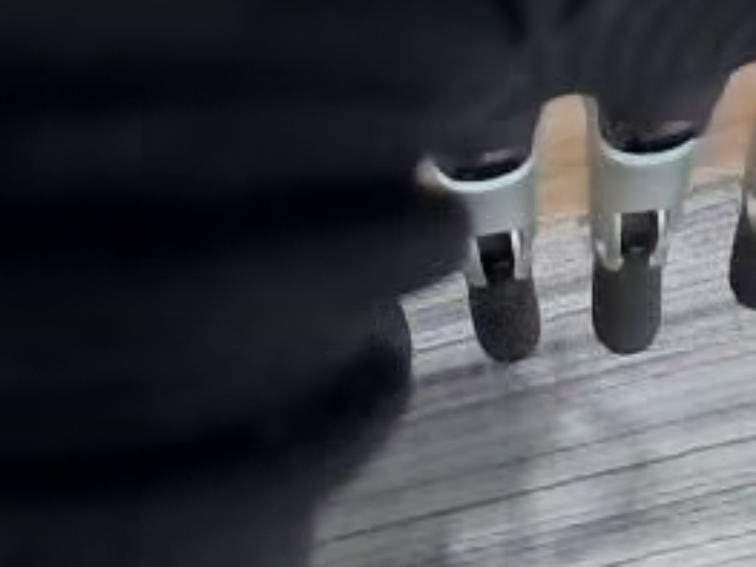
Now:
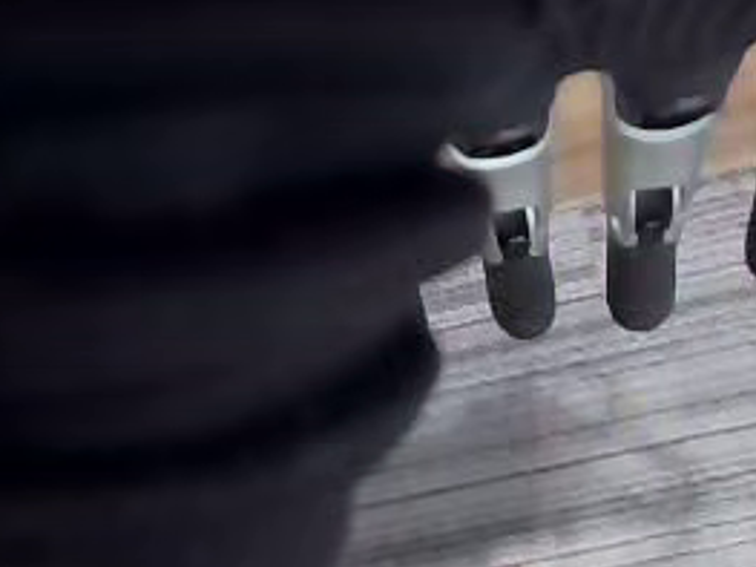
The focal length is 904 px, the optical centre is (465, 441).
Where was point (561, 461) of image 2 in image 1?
[562, 479]
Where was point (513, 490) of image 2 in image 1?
[514, 509]
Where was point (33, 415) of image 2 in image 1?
on the gripper
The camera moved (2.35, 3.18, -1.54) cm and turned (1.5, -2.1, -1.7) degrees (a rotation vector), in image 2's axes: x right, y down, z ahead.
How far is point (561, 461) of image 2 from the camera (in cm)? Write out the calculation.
In image 1: (562, 479)
Lens distortion: small
With the camera's turn undone = (562, 479) rotated by (-1.5, 2.1, 1.7) degrees = (594, 506)
Parallax in y = 506 - 461 = 45 px
Pixels from centre = 506 - 441 = 65 px
Depth = (focal length * move down - pixels from centre * move ahead) / parallax = (904 * 3.18 - 65 * (-1.54)) / 45 = (2874.72 - (-100.1)) / 45 = 2974.82 / 45 = 66.1 cm
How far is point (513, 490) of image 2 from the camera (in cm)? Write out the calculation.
In image 1: (514, 509)
Lens distortion: small
With the camera's turn undone = (514, 509) rotated by (-1.5, 2.1, 1.7) degrees = (545, 535)
Parallax in y = 535 - 490 = 45 px
Pixels from centre = 535 - 441 = 94 px
Depth = (focal length * move down - pixels from centre * move ahead) / parallax = (904 * 3.18 - 94 * (-1.54)) / 45 = (2874.72 - (-144.76)) / 45 = 3019.48 / 45 = 67.1 cm
